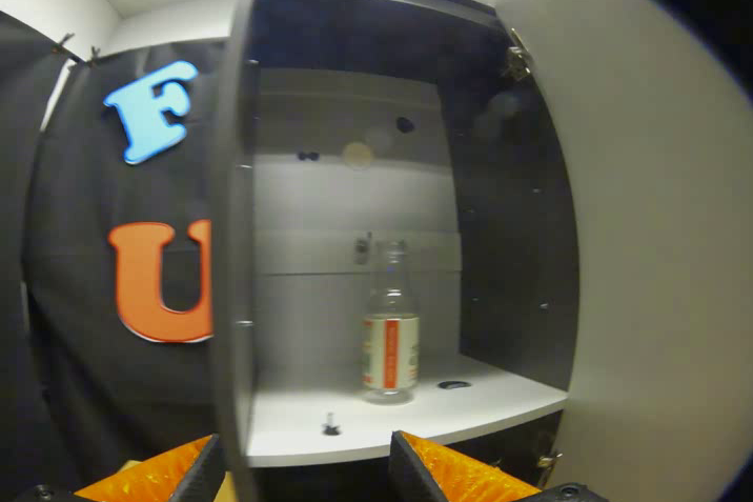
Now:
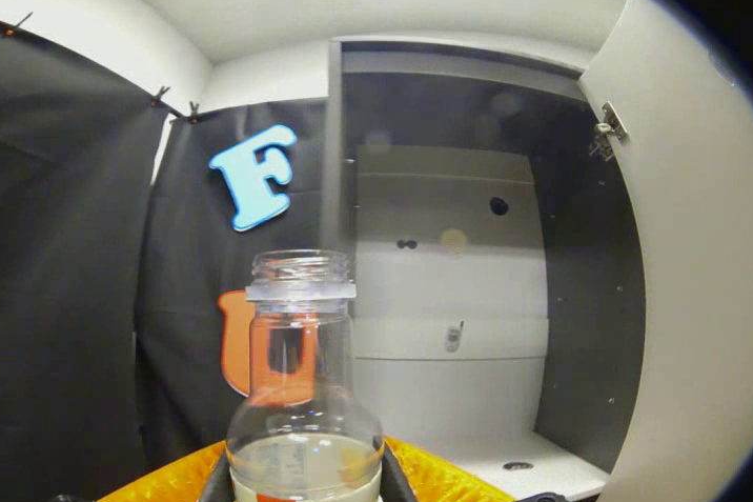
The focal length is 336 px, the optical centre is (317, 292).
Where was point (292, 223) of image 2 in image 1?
[188, 153]
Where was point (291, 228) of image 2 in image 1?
[187, 158]
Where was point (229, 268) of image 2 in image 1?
[121, 203]
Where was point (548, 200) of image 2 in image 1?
[454, 121]
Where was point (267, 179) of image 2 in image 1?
[164, 111]
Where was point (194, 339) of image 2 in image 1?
[85, 282]
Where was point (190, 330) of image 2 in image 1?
[81, 273]
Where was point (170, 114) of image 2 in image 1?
[71, 60]
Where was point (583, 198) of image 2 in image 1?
[493, 113]
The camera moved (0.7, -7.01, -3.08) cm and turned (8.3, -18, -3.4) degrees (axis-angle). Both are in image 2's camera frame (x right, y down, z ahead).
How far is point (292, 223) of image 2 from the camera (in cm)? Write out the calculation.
Same point in image 1: (188, 153)
Lens distortion: too large to triangulate
Depth by eye ≈ 76.0 cm
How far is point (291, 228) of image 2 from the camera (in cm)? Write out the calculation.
Same point in image 1: (187, 158)
Lens distortion: too large to triangulate
Depth by eye ≈ 75.8 cm
